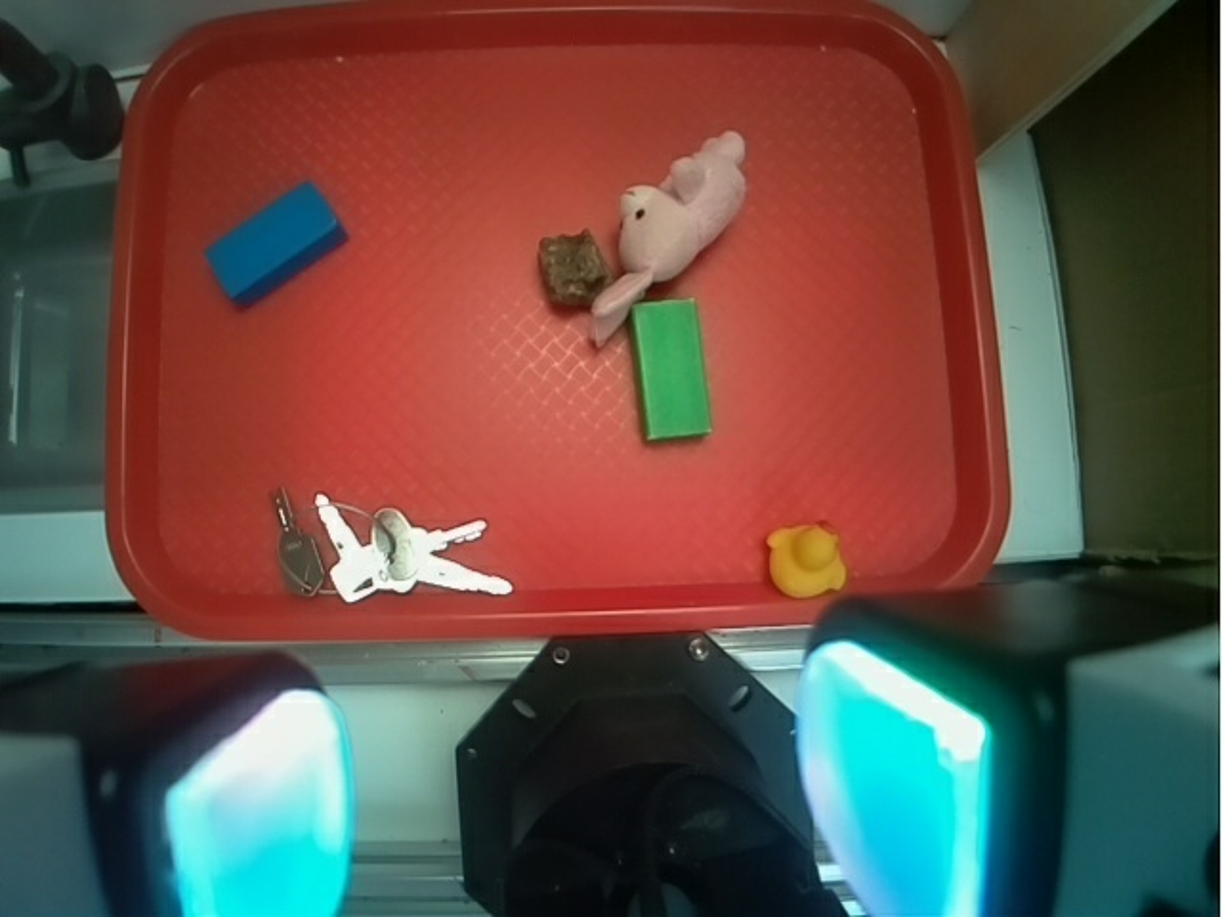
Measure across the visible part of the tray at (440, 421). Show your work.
Actual span ≈ 40.7 cm
Edges: (112, 325), (990, 313)
Apparent span = √((990 - 112)² + (325 - 313)²) = 878 px
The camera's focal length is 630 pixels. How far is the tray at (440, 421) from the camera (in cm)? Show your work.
Depth = focal length × actual span / apparent span = 630 × 40.7 / 878 = 29.2 cm
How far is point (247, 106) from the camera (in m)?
0.299
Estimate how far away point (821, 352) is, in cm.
29.5
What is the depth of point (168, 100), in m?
0.293
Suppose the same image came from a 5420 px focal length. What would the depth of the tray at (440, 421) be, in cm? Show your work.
Depth = focal length × actual span / apparent span = 5420 × 40.7 / 878 = 251.2 cm
